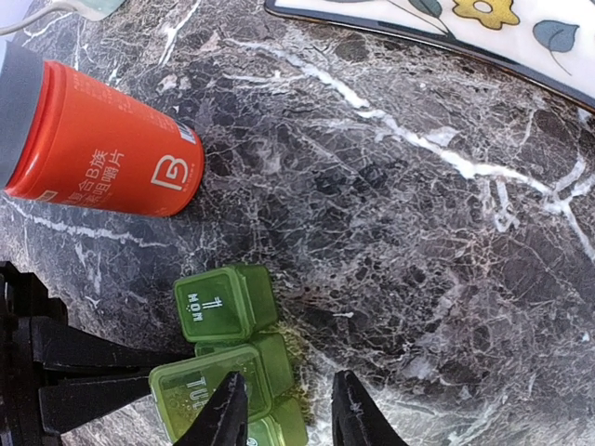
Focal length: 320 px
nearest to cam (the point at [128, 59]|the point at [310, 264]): The point at [310, 264]
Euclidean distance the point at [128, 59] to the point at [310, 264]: 7.7 inches
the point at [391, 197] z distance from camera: 4.9 inches
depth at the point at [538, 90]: 4.0 inches
